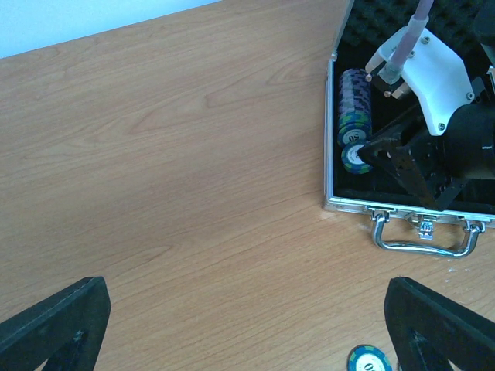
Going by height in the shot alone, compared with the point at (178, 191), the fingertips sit lower.
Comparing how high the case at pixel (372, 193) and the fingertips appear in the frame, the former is higher.
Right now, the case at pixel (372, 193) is 27 centimetres from the gripper tips.
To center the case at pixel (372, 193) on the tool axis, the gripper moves 13 centimetres to the right and 7 centimetres down.
